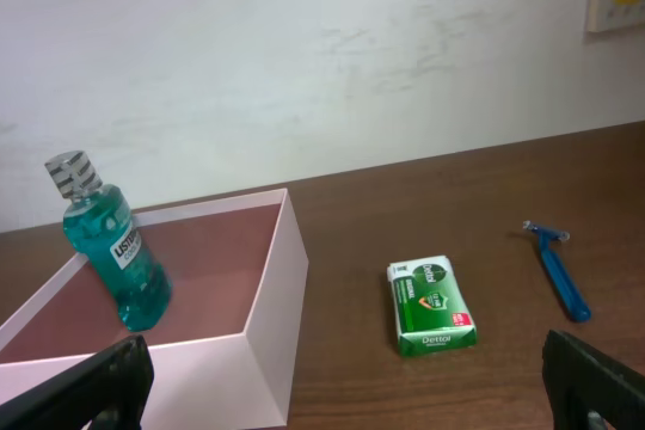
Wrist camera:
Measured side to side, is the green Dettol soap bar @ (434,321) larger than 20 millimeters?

Yes.

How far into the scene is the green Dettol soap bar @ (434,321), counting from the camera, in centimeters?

29 centimeters.

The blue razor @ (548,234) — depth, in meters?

0.37 meters.

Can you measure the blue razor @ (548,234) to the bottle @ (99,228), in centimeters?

41 centimeters.

